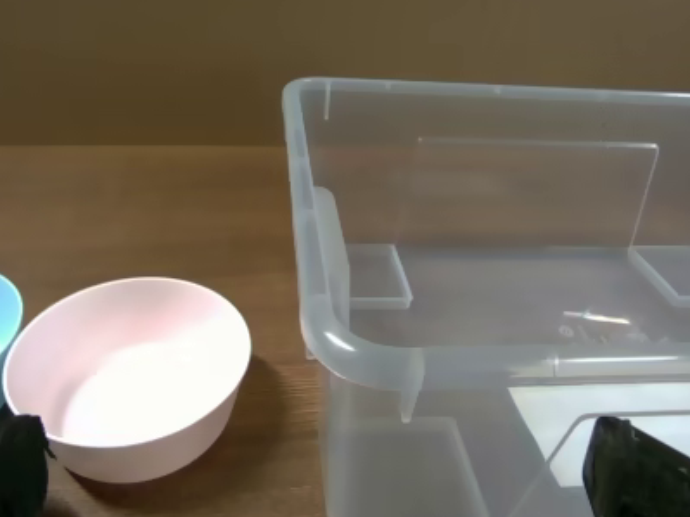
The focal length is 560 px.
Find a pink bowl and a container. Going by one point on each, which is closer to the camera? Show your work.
Pink bowl: at (128, 358), depth ≈ 33.0 cm
Container: at (585, 251), depth ≈ 46.2 cm
Depths: 33.0 < 46.2
Closer to the camera: pink bowl
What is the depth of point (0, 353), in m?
0.275
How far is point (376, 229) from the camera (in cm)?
43.7
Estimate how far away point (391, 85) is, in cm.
38.4
